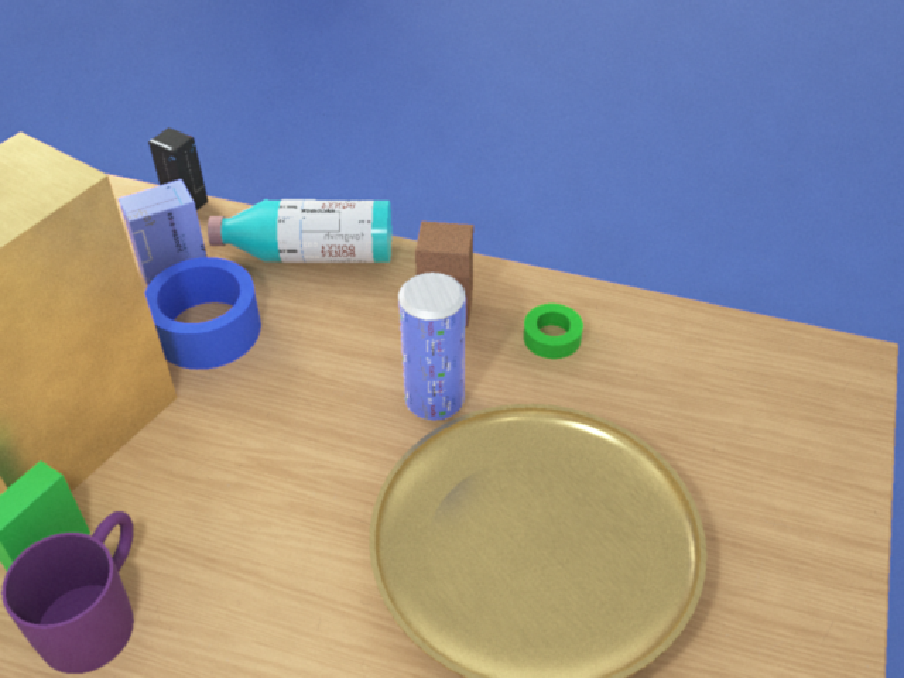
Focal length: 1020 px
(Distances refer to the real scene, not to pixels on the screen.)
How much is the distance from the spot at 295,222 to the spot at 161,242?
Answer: 12.8 cm.
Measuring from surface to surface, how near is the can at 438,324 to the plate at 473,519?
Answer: 1.7 cm.
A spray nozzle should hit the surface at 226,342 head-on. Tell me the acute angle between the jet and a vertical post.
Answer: 90 degrees.
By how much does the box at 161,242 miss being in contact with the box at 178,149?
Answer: 5.8 cm.
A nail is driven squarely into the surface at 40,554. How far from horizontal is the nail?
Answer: 1 degree.
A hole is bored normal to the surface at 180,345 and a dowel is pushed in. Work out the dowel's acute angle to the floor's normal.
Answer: 90 degrees.
